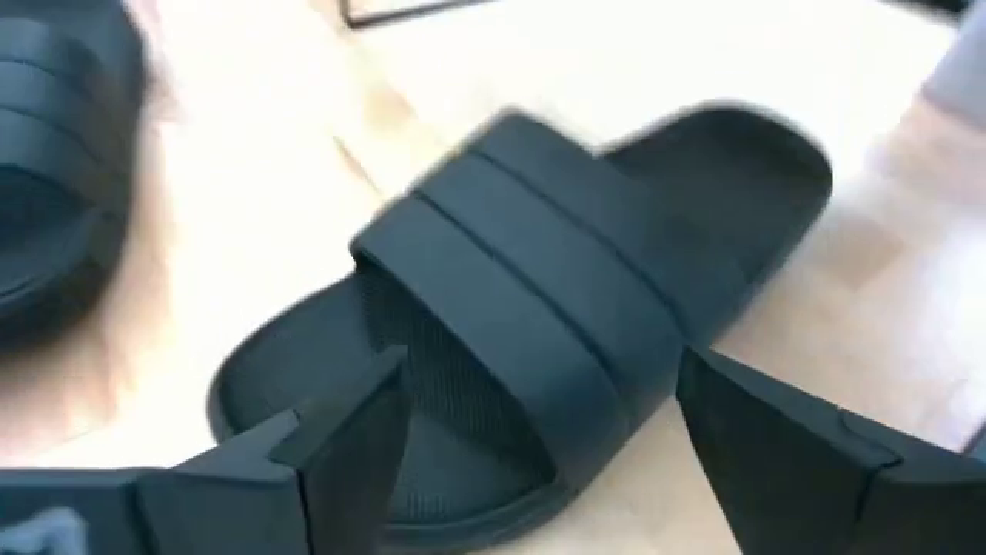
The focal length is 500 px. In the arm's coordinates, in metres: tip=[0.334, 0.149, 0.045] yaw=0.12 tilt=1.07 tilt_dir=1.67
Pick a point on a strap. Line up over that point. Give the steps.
Strap: pixel (495, 315)
Spot straight below the gripper: (534, 405)
Gap right in the picture ≈ -0.009 m
Gap up in the picture ≈ 0.023 m
Picture right, in the arm's axes = (cos(yaw), sin(yaw)) = (cos(0.12), sin(0.12)) = (0.993, 0.120)
Picture up, in the arm's axes = (-sin(yaw), cos(yaw)) = (-0.120, 0.993)
Move = gap right × picture right + gap up × picture up = -0.009 × (0.993, 0.120) + 0.023 × (-0.120, 0.993) = (-0.012, 0.022) m
Target = tip + move = (0.334, 0.149) + (-0.012, 0.022) = (0.322, 0.171) m
Length of the move = √((-0.012)² + 0.022²) = 0.025 m
Lined up to begin with (within 0.02 m)? 0.025 ≥ 0.02, so no
